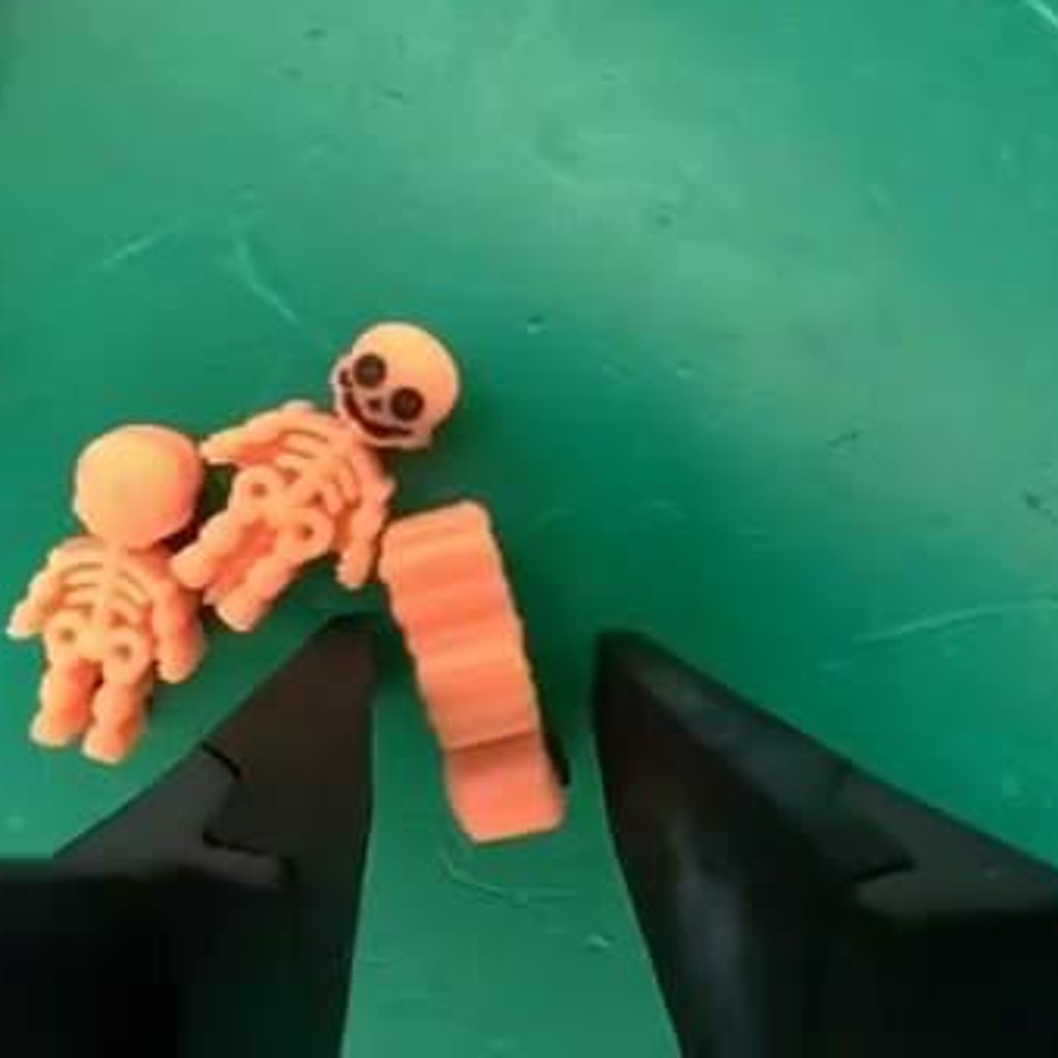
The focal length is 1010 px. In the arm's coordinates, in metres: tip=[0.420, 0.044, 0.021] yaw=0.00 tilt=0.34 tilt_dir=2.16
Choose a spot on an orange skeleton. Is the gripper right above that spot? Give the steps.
Orange skeleton: at (310, 494)
Where the gripper would land: (508, 669)
Offset right in the image ≈ -0.017 m
Offset up in the image ≈ 0.020 m
Image right, in the arm's axes = (cos(yaw), sin(yaw)) = (cos(0.00), sin(0.00)) = (1.000, 0.000)
Image up, in the arm's axes = (-sin(yaw), cos(yaw)) = (0.000, 1.000)
Move = offset right × image right + offset up × image up = -0.017 × (1.000, 0.000) + 0.020 × (0.000, 1.000) = (-0.017, 0.020) m
Goal = tip + move = (0.420, 0.044) + (-0.017, 0.020) = (0.403, 0.064) m
Distance to move = √((-0.017)² + 0.020²) = 0.026 m
Lined up (within 0.02 m)? 0.026 ≥ 0.02, so no
